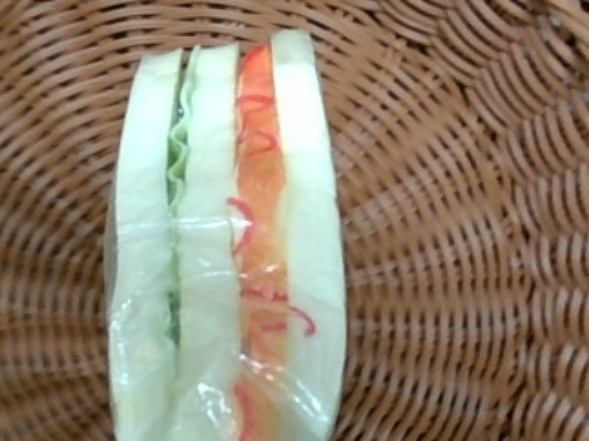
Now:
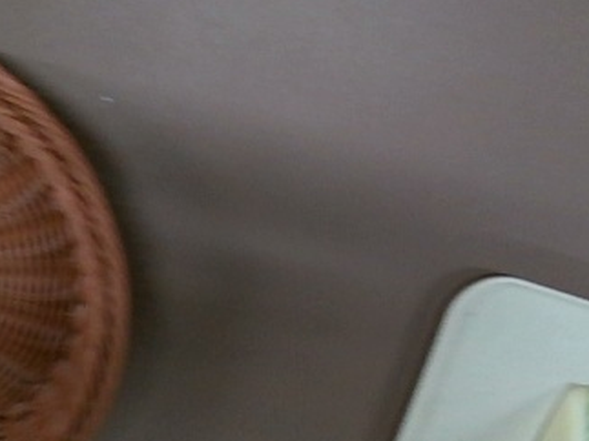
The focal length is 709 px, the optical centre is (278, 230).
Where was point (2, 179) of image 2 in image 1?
[453, 198]
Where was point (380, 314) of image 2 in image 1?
out of view
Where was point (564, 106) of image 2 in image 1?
out of view
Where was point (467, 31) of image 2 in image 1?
out of view
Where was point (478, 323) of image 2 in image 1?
out of view
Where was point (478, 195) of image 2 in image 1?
out of view
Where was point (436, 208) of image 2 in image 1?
out of view
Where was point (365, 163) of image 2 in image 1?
out of view
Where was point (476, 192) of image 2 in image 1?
out of view
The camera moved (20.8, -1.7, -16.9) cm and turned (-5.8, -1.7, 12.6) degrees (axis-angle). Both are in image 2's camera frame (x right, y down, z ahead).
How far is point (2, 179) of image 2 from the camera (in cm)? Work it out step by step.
In image 1: (453, 198)
Lens distortion: small
Corrected for the turn = (453, 198) rotated by (5.8, 1.7, -12.6) degrees = (458, 85)
Shift in x = 458 − 2 = 456 px
Pixels from centre = 458 − 278 = 180 px
Depth = (focal length × move right − pixels from centre × move ahead) ÷ shift = (709 × 20.8 − 180 × (-16.9)) ÷ 456 = (14747.2 − (-3042)) ÷ 456 = 17789.2 ÷ 456 = 39.0 cm
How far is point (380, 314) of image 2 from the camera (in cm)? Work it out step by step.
In image 1: out of view, so can't triangulate
Depth ≈ 42.8 cm
